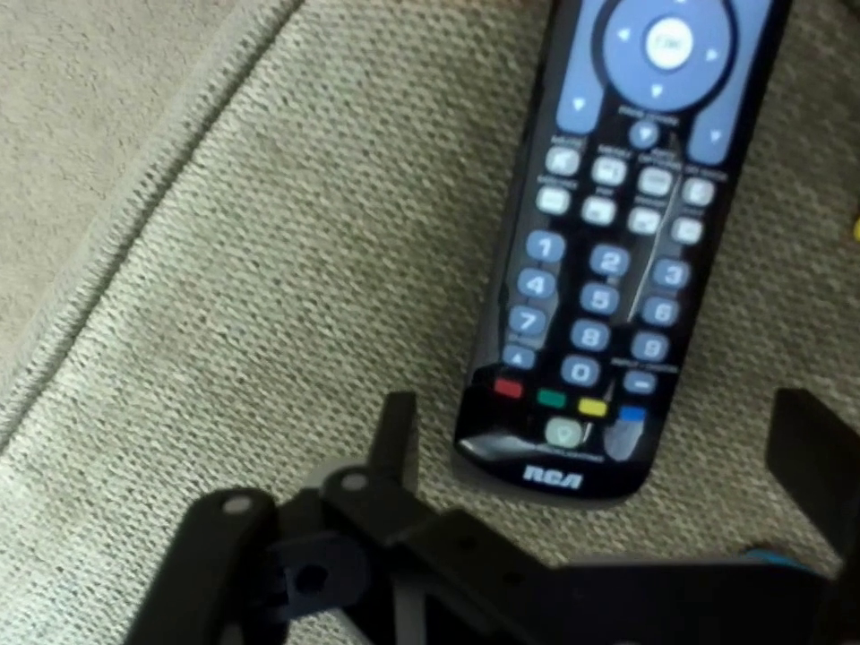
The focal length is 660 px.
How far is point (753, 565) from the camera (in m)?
0.095
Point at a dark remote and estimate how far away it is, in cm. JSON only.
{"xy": [654, 70], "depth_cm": 14.3}
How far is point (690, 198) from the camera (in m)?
0.148
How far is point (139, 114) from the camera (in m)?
0.604
